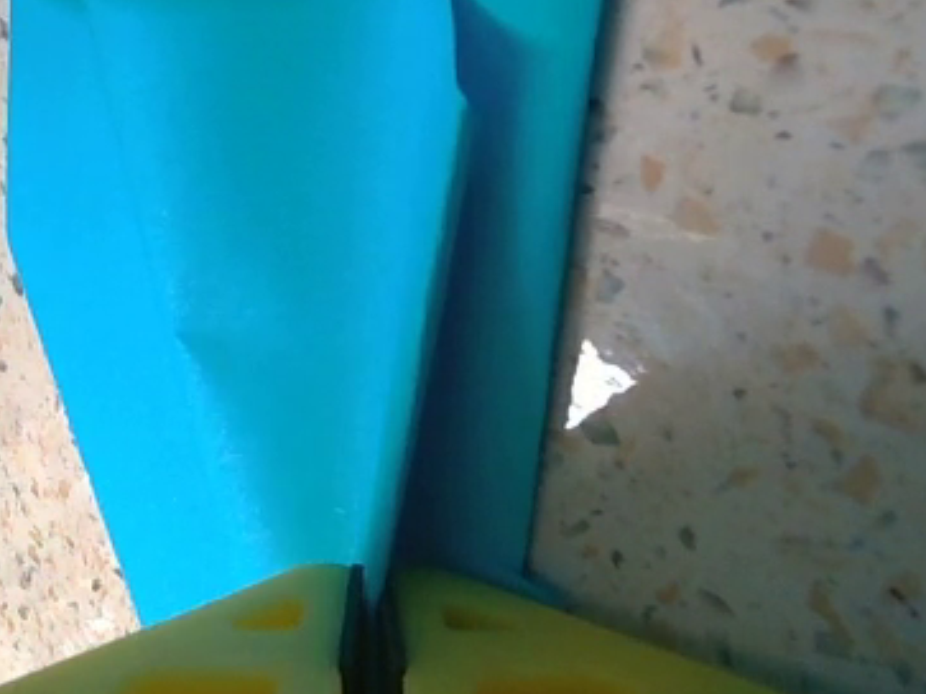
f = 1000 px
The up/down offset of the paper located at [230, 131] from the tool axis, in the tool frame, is 4cm up.
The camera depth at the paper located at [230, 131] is 10cm.
